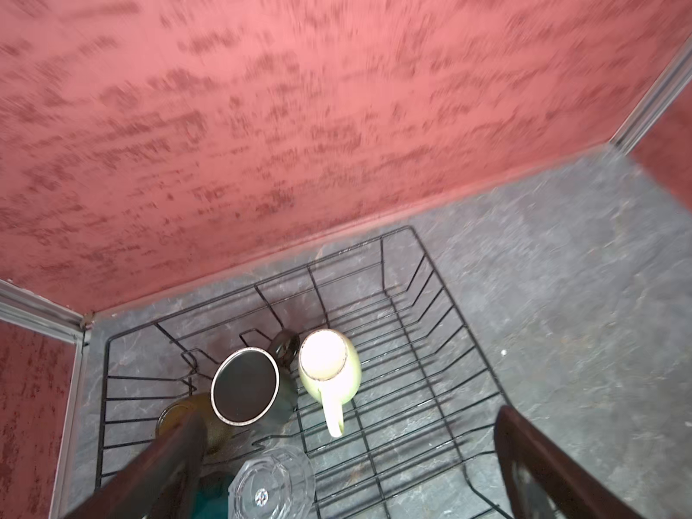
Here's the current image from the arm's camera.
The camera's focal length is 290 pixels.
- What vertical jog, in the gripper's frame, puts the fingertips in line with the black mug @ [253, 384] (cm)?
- down: 18.8 cm
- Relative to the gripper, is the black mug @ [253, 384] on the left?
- yes
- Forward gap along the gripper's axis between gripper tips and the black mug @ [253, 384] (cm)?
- ~17.7 cm
